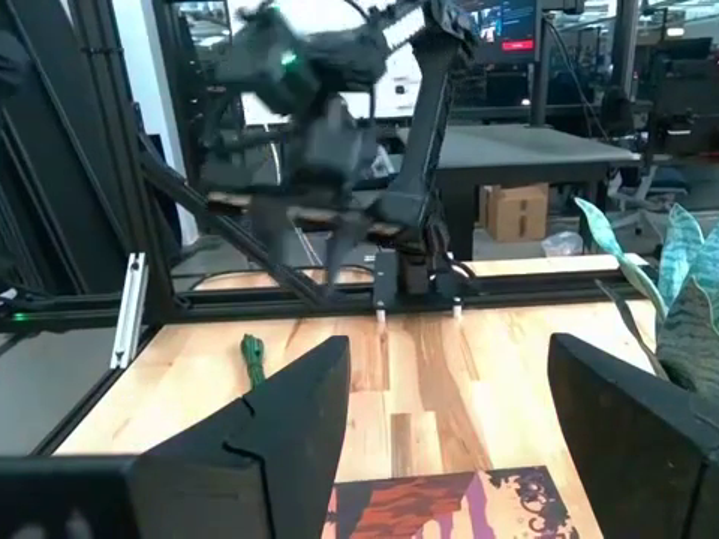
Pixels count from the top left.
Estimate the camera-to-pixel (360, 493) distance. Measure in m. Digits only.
0.390
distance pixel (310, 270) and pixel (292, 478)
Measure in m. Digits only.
0.754
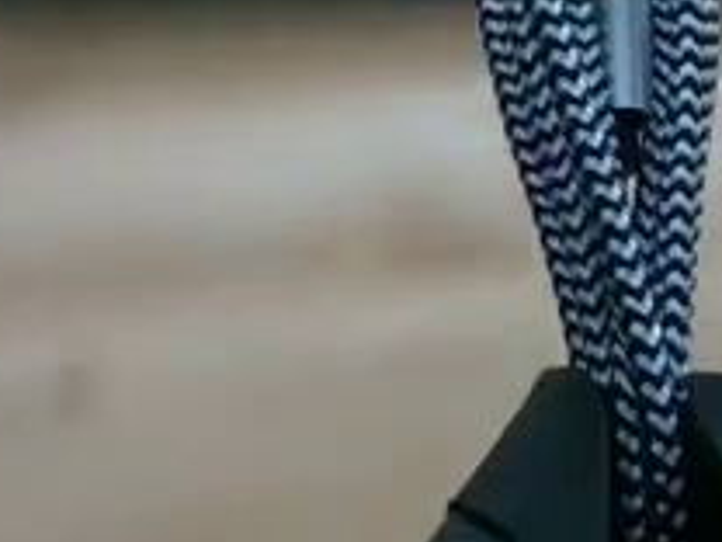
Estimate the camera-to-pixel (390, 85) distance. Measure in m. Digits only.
0.354
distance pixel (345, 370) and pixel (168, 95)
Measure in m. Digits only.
0.103
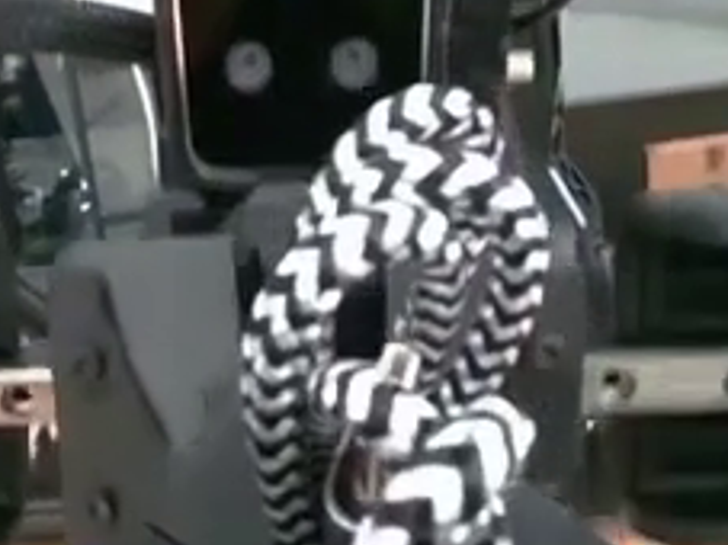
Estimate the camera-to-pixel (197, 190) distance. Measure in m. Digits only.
0.171
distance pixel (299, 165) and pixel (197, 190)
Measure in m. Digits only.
0.018
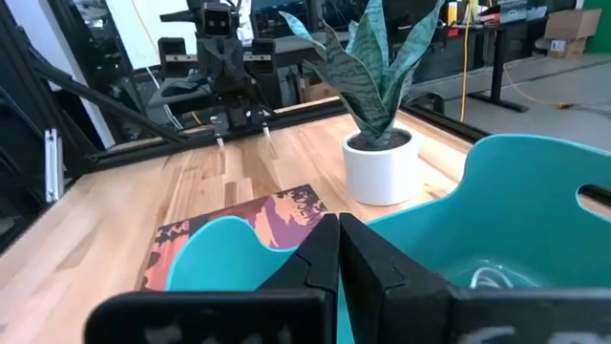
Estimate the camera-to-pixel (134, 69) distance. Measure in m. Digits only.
2.998
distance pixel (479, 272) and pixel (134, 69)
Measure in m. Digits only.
3.491
